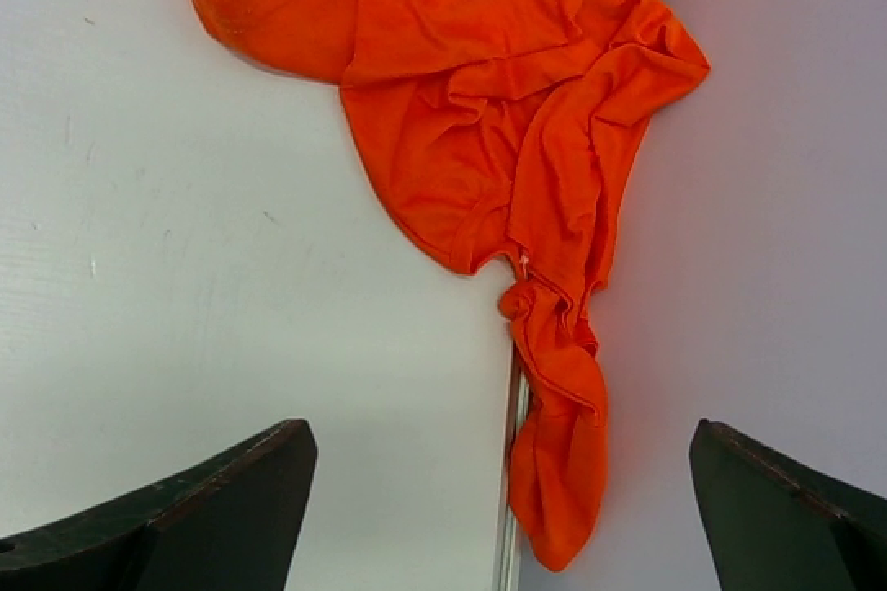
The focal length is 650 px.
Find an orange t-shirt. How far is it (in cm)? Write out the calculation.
Pixel: (472, 103)
Endpoints: (410, 240), (705, 55)
Size in pixels = √((705 − 410)² + (240 − 55)²) = 348 px
Real size ≈ 23.7 cm
Depth = focal length × real size / size in pixels = 650 × 23.7 / 348 = 44.3 cm
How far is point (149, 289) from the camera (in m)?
0.32
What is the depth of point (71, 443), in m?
0.30
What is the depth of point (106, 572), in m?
0.07
